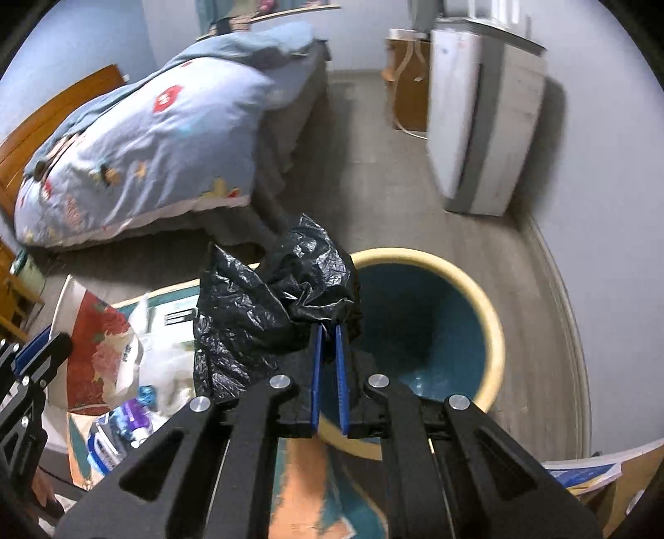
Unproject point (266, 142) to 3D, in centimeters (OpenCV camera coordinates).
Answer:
(-16.1, -33.4, 58.8)

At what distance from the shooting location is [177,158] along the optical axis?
0.362 meters

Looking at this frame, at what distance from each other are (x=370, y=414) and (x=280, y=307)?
0.079 m

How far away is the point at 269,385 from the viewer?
75mm

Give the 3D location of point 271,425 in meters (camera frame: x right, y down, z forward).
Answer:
(-0.016, 0.043, 0.061)

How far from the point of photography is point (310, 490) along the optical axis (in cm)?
19.7

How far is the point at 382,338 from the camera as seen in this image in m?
0.472

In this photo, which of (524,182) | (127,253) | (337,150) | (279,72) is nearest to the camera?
(279,72)

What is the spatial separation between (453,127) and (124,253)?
4.175 feet

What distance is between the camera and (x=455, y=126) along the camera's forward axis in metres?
0.557

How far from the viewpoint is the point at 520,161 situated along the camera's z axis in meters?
0.536

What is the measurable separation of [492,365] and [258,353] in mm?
251

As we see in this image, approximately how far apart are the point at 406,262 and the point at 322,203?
1.800 ft

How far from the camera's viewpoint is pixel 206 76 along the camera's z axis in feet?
1.140

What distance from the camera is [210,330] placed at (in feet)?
0.479

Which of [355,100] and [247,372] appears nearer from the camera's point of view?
[247,372]

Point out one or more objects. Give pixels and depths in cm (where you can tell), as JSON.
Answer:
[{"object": "black trash bag", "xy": [266, 307], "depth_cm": 13.7}, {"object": "bin", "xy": [494, 332], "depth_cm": 25.0}, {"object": "paper cup", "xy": [96, 332]}]

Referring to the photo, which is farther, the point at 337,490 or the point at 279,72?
the point at 279,72
